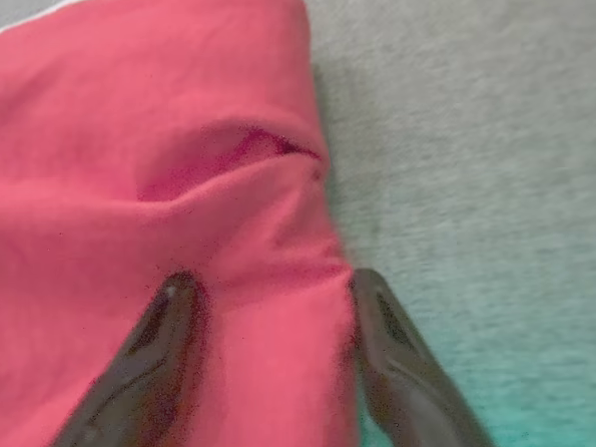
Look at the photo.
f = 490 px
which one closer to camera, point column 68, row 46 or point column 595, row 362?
point column 595, row 362
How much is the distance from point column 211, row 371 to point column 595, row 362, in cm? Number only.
7.0
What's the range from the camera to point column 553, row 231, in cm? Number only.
10.2
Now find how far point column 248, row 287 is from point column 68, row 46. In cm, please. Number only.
6.8
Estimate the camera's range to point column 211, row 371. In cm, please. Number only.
9.6
